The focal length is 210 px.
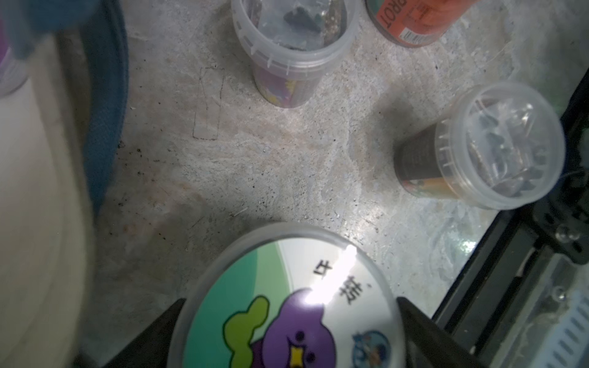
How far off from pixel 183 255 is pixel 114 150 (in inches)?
3.35

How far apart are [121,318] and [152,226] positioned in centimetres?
6.2

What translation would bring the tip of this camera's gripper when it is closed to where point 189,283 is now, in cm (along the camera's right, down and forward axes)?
(-7.3, 1.5, 5.4)

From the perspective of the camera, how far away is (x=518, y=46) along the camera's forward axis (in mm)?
198

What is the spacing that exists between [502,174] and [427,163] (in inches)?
1.43

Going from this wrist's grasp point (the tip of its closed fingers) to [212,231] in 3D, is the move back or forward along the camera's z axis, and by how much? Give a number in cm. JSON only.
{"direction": "forward", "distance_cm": 5.9}

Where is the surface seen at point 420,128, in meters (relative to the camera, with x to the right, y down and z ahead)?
(0.112, -0.048, 0.179)

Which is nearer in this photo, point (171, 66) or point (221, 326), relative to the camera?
point (221, 326)

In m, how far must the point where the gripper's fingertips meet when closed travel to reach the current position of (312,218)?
0.07

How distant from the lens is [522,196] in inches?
4.47

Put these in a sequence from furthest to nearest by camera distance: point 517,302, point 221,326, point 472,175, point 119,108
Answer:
point 517,302 → point 119,108 → point 472,175 → point 221,326

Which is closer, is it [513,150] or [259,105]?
[513,150]

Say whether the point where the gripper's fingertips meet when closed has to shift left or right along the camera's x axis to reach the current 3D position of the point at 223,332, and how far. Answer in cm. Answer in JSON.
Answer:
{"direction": "left", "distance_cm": 2.2}

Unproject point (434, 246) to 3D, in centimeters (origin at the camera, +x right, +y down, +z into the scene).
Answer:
(12.1, 4.6, 17.3)

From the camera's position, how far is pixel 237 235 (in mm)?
155

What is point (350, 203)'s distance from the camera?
16.7 cm

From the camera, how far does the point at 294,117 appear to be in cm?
16.7

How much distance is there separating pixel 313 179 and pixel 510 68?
21.7 centimetres

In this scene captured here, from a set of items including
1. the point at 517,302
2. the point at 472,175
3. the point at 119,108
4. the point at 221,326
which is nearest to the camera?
the point at 221,326

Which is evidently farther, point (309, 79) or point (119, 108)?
point (119, 108)

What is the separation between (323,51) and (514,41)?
8.82 inches

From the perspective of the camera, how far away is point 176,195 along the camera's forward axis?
153 millimetres

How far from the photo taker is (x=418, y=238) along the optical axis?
172 mm

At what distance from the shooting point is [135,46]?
158mm

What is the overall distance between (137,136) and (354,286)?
0.564 feet

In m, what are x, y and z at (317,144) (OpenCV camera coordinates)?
(0.021, -0.033, 0.168)

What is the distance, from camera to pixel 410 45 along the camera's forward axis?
0.18 metres
